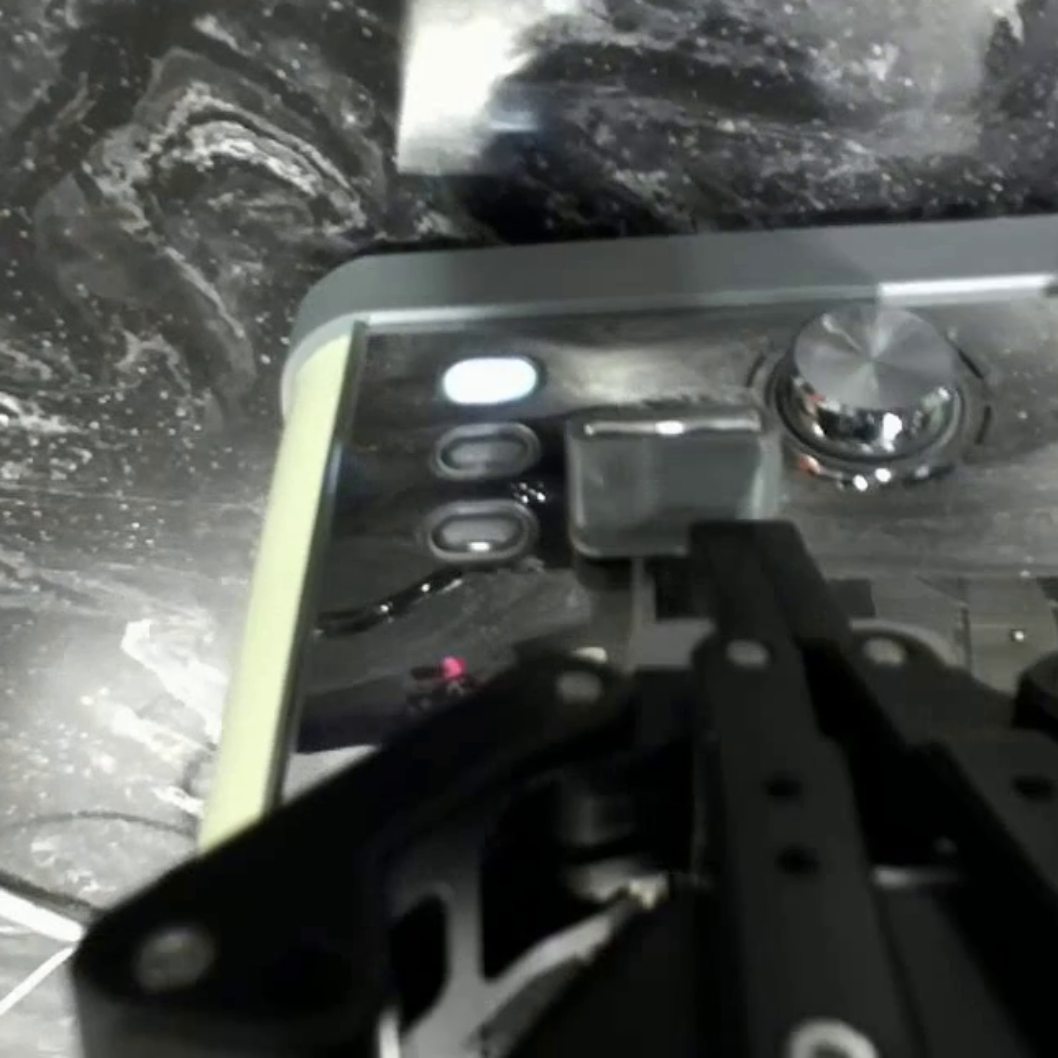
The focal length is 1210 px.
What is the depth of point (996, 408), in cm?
20.1
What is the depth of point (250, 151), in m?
0.23
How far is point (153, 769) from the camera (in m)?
0.41
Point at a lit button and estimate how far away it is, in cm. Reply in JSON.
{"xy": [492, 381], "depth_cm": 21.3}
